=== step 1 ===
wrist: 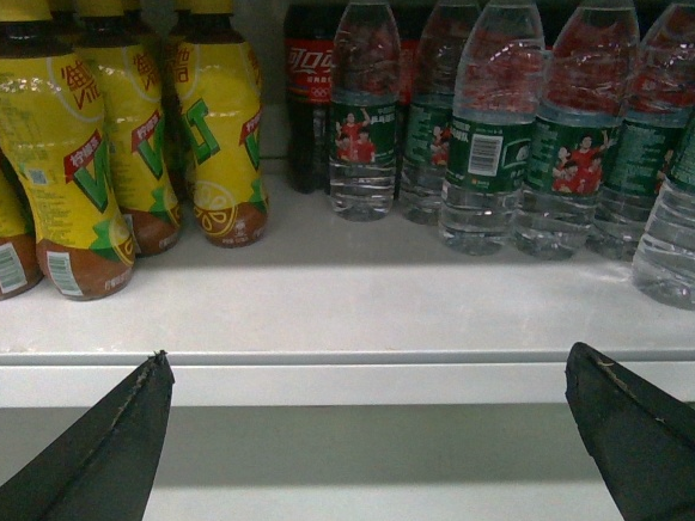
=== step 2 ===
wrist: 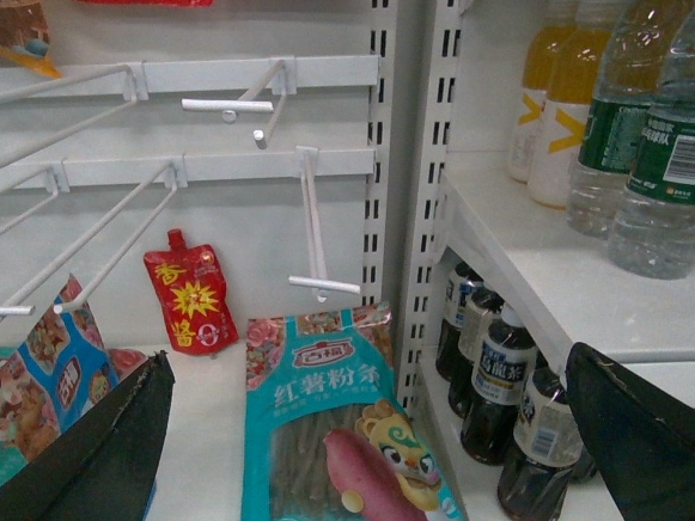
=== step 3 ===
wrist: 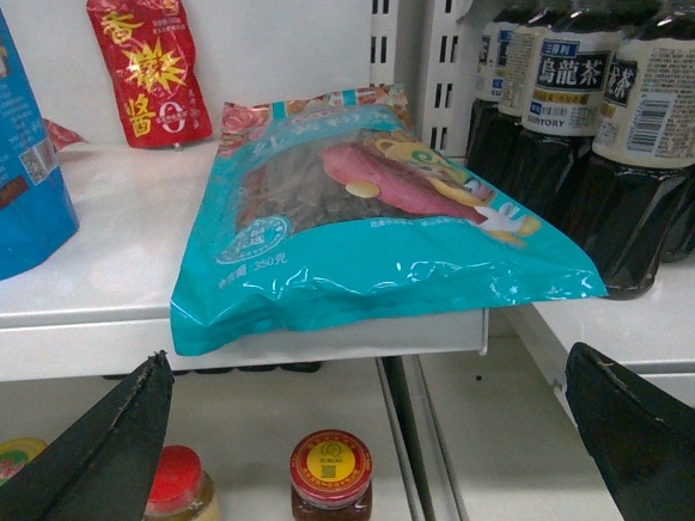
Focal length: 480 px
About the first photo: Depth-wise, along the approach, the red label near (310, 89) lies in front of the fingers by 17 inches.
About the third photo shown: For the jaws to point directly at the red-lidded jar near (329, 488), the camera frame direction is down.
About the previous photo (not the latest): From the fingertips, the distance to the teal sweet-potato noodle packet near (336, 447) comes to 15 inches.
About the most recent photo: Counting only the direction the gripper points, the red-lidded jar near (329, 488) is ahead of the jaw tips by 6 inches.
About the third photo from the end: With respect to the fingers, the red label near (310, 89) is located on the left.
